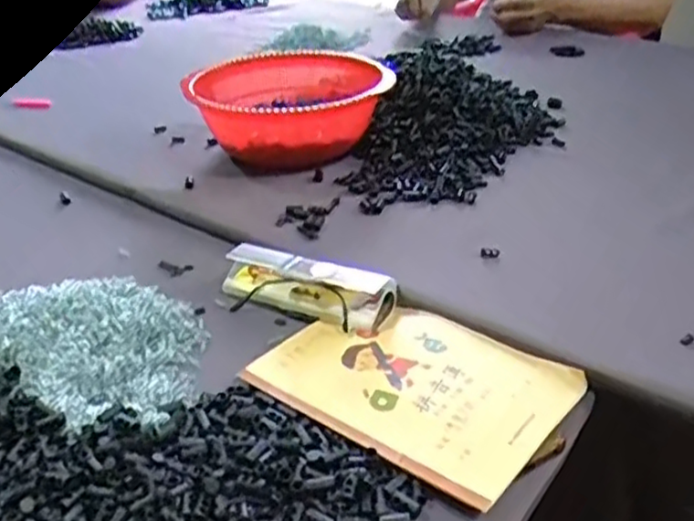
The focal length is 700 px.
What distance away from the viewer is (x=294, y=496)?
1.376ft

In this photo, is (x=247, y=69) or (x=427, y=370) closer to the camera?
(x=427, y=370)

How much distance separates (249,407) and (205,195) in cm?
34.2

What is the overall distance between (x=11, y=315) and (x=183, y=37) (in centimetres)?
103.4

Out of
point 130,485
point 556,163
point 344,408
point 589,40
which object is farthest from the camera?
point 589,40

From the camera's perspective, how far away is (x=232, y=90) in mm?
899

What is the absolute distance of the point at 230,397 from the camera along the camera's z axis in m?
0.503

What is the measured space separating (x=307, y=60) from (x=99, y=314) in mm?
463

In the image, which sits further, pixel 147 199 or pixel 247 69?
pixel 247 69

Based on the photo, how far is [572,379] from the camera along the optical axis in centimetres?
49.3

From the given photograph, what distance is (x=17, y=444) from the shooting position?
0.461m

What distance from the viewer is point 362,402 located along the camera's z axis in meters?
0.486

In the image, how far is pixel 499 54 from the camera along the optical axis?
1.252m

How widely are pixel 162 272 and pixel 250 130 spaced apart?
0.194 m

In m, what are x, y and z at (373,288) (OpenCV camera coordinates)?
(0.022, 0.023, 0.580)

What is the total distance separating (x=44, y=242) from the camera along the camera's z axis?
0.745 meters

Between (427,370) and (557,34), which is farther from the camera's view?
(557,34)

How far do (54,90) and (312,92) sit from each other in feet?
1.709

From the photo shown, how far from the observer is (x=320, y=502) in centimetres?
41.9

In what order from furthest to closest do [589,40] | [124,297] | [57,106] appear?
[589,40] > [57,106] > [124,297]

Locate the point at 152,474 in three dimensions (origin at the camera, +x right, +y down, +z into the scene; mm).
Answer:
(-121, 133, 435)

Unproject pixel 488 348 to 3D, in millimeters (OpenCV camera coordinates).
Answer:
(107, 67, 530)

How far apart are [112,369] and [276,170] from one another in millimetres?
354
